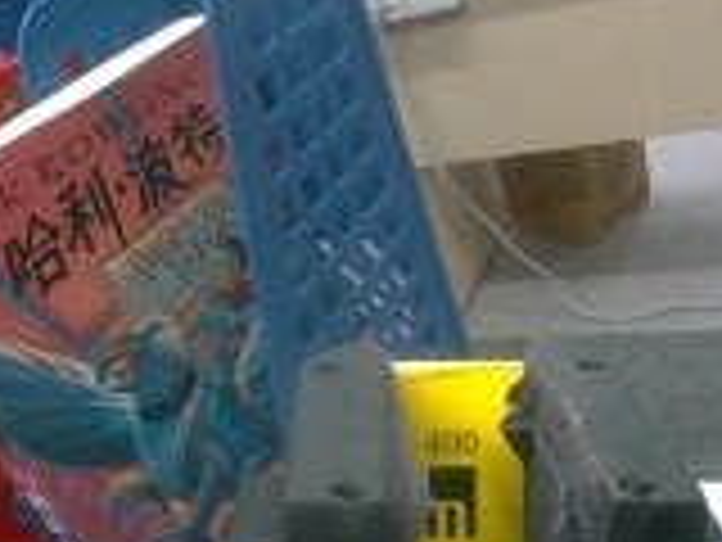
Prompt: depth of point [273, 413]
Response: 40.7 cm

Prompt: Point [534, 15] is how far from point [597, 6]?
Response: 9.6 cm

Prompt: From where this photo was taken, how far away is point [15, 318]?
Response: 30.8 cm

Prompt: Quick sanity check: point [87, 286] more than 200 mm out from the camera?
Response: Yes

